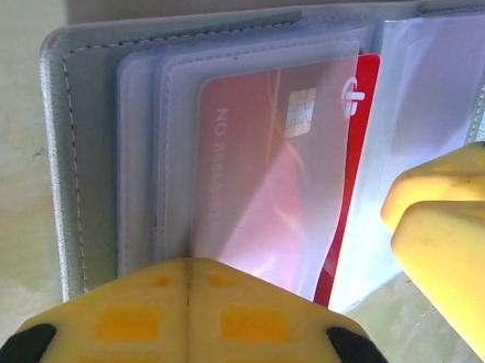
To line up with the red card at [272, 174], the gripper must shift right.
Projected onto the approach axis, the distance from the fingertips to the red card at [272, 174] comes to 0.011 meters.
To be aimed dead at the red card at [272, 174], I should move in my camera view up.
